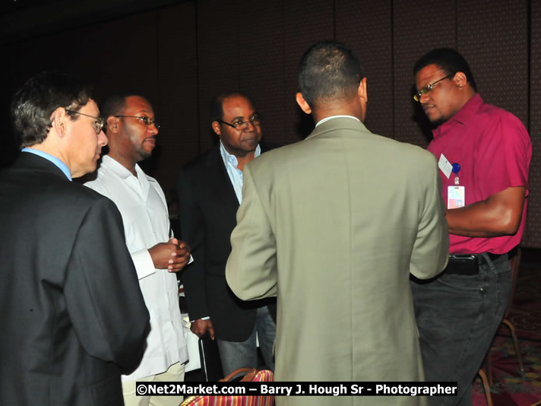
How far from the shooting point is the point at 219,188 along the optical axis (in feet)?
8.24

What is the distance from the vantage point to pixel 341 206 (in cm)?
135

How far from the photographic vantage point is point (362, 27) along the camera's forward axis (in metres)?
6.05

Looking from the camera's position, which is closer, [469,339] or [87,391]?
[87,391]

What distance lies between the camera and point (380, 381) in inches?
55.0

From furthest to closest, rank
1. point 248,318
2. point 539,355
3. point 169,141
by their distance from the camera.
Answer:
point 169,141
point 539,355
point 248,318

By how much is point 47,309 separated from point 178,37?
23.7 ft

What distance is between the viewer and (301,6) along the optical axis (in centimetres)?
648

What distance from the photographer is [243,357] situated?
8.04ft

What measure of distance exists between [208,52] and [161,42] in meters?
1.05

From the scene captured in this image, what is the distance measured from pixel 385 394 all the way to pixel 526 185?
1066 millimetres

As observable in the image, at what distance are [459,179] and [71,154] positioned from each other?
5.13ft

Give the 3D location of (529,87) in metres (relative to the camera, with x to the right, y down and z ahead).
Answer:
(2.85, -1.27, 5.15)

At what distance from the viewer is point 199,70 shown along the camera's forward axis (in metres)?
7.60

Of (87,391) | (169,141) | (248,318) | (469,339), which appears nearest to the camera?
(87,391)

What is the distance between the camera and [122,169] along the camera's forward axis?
228 centimetres

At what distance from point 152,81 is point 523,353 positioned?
22.3ft

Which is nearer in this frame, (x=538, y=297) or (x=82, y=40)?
(x=538, y=297)

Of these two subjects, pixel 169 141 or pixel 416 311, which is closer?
pixel 416 311

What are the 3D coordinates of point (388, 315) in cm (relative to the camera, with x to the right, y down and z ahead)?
(35, 33, 139)

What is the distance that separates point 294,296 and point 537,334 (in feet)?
13.1

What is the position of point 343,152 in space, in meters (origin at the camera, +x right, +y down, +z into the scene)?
(0.21, -0.15, 1.36)

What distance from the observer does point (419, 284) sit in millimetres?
2046
